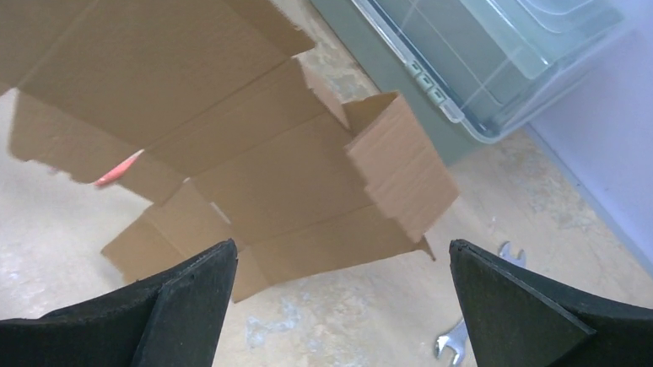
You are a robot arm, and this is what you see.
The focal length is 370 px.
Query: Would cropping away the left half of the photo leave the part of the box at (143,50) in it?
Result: no
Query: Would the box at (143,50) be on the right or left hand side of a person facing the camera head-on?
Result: right
